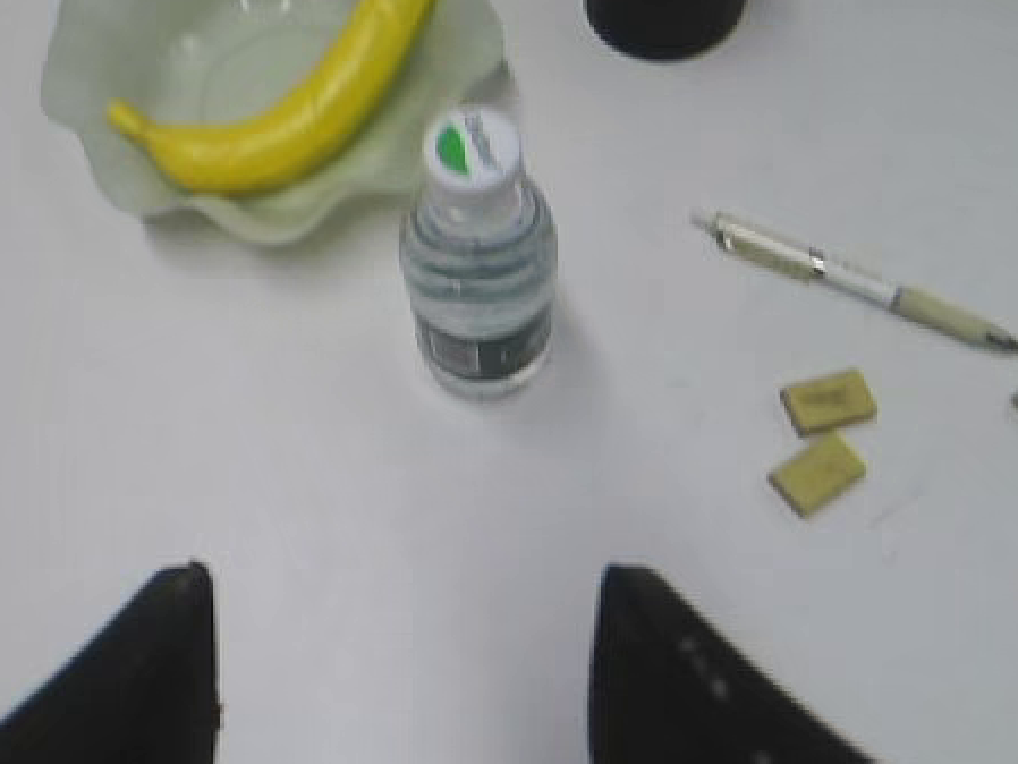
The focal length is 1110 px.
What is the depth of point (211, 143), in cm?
52.0
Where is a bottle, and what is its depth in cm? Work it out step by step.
Pixel: (477, 241)
Endpoints: (402, 252), (556, 252)
Span in the image = 556 − 402 = 154 px
Real span ≈ 5.5 cm
Distance from the camera = focal length × real span / span in the image = 1110 × 5.5 / 154 = 39.6 cm
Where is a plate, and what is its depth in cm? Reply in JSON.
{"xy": [216, 1], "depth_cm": 58.3}
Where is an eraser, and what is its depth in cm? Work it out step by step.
Pixel: (824, 468)
Endpoints: (784, 498), (851, 451)
Span in the image = √((851 − 784)² + (498 − 451)²) = 82 px
Real span ≈ 3.3 cm
Distance from the camera = focal length × real span / span in the image = 1110 × 3.3 / 82 = 44.7 cm
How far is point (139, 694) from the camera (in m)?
0.090
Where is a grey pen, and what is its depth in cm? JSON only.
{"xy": [790, 257], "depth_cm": 49.7}
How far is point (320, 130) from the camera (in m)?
0.517
